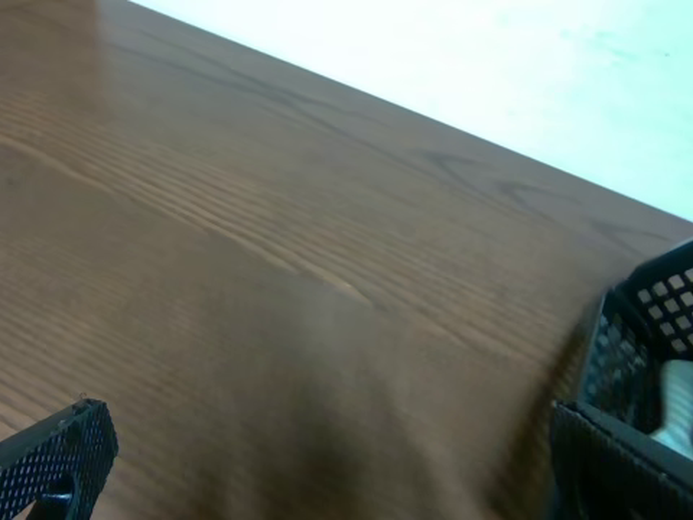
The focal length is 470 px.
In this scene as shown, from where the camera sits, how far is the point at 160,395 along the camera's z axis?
0.257 m

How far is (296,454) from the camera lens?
0.255 m

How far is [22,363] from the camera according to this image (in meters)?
0.247

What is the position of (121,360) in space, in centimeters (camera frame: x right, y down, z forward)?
(-13.0, 5.8, 26.5)

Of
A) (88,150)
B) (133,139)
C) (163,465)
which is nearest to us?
(163,465)

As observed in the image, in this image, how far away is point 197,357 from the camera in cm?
28.0

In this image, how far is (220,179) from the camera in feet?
1.321

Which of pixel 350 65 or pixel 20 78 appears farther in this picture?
pixel 350 65

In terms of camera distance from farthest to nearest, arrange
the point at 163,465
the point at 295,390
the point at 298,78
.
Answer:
the point at 298,78
the point at 295,390
the point at 163,465

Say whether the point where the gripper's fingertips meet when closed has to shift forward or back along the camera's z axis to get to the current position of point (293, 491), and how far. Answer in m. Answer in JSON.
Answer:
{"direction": "forward", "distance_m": 0.146}

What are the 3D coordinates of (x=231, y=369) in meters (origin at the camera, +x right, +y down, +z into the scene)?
(-0.070, 0.066, 0.280)

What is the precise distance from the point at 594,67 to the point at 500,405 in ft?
1.284

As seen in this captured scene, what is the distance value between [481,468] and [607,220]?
370 mm

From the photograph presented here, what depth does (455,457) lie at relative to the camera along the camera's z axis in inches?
11.04

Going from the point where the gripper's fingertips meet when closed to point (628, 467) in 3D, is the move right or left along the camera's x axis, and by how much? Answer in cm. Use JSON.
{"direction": "right", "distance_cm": 4.8}

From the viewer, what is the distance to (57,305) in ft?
0.907

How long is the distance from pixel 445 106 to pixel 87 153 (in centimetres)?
40.4

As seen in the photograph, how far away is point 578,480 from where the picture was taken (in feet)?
0.280

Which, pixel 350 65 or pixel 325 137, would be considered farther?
pixel 350 65

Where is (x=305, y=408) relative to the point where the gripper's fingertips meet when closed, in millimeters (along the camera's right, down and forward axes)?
(-20, 53, 180)

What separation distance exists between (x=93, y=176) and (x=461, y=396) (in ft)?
1.058

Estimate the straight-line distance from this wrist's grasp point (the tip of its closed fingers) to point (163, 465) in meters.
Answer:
0.177

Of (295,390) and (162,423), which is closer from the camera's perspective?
(162,423)

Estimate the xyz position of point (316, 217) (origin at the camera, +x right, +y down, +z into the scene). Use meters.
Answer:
(-0.026, -0.036, 0.401)

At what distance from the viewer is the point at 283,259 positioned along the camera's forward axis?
1.167ft

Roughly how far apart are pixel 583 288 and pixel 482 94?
10.22 inches

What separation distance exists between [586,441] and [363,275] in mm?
286
